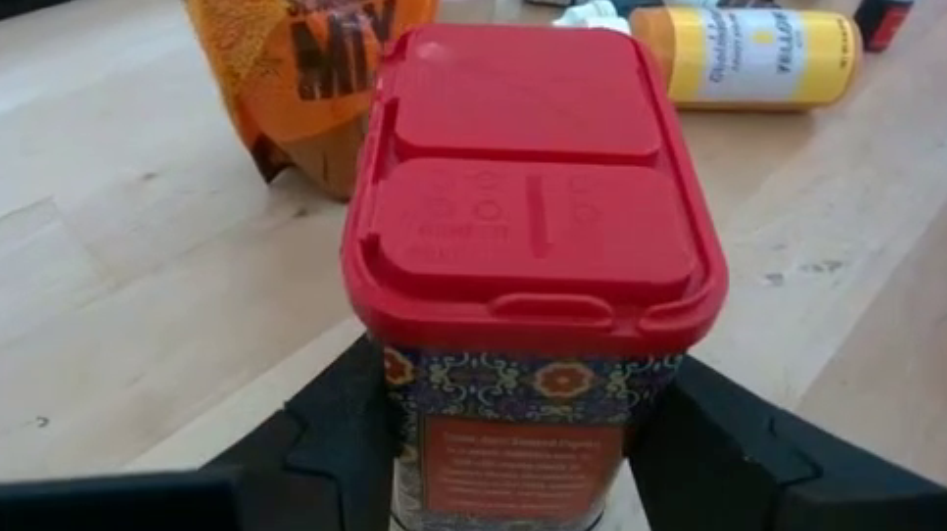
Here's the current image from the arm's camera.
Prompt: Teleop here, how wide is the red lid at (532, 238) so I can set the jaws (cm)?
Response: ~4.0 centimetres

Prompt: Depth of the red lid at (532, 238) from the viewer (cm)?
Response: ~6.8 centimetres

